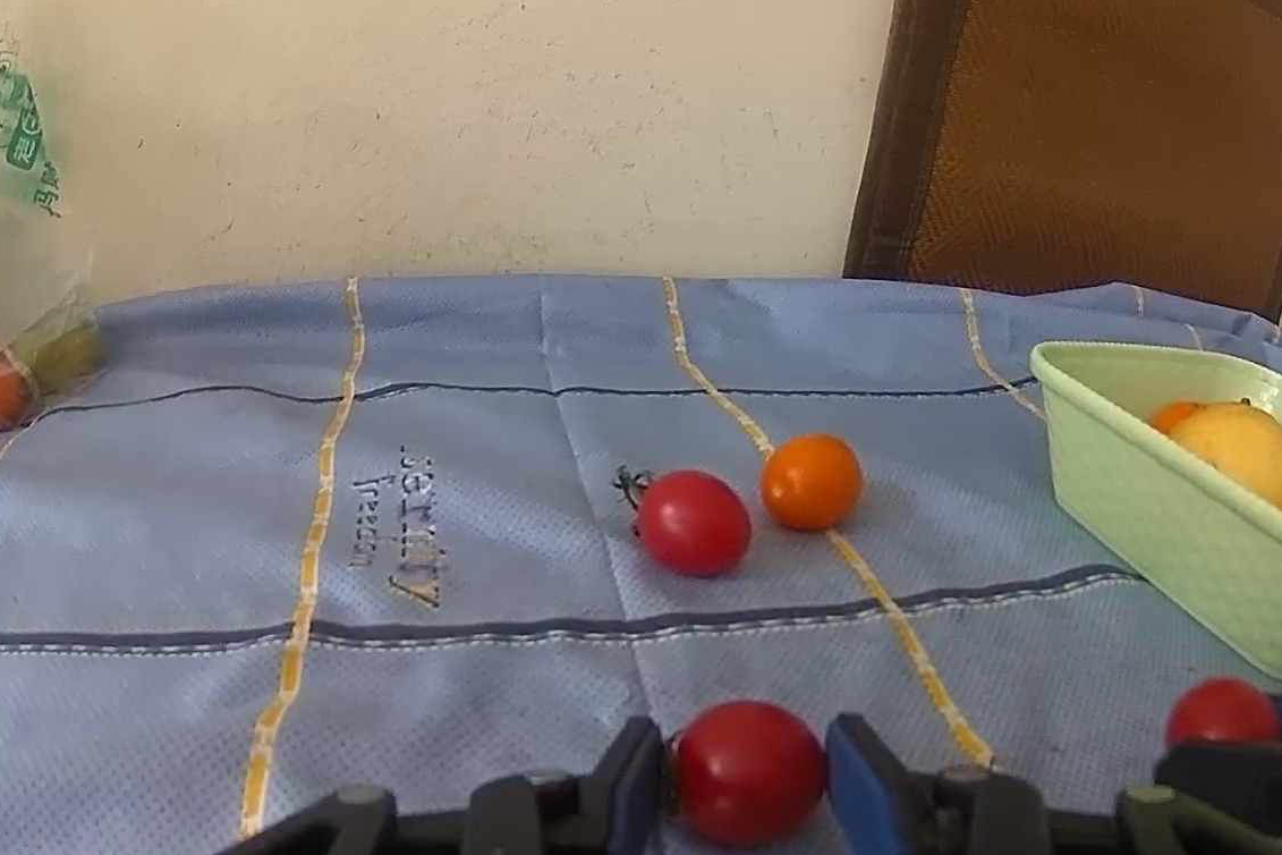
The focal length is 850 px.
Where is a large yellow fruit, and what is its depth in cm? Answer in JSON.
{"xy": [1242, 440], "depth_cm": 24.2}
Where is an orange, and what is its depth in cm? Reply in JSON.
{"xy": [814, 471], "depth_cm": 25.8}
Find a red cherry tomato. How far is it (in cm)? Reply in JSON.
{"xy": [745, 762], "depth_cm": 14.6}
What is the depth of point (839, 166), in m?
0.427
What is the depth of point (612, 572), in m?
0.233
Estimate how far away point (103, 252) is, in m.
0.320
